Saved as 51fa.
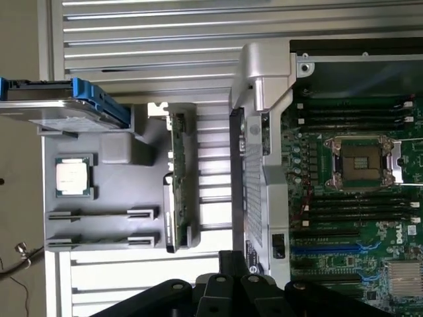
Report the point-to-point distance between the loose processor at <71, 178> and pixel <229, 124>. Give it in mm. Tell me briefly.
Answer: Straight line: 232mm.
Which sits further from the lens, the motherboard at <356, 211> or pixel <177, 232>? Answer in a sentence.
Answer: The motherboard at <356, 211> is deeper.
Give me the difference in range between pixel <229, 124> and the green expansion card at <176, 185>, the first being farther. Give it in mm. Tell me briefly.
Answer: Around 72mm, I think.
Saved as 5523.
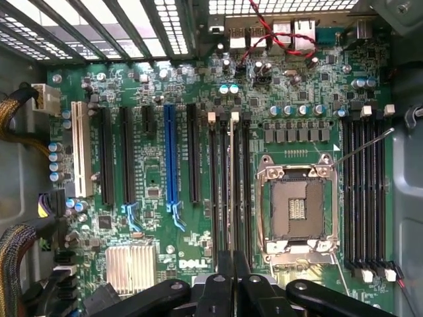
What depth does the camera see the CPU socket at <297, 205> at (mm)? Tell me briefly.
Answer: 245mm.
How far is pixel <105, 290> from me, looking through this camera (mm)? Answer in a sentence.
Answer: I'd say 203mm.
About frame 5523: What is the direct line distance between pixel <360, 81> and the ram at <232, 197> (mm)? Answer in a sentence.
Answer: I get 157mm.
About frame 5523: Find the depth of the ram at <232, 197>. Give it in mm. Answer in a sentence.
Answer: Its depth is about 244mm.
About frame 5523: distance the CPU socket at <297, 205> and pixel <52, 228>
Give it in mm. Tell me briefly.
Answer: Somewhere around 207mm.
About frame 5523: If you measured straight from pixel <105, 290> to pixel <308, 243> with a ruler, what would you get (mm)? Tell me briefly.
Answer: roughly 182mm
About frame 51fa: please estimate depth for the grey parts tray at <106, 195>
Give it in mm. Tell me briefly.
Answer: Depth: 368mm.
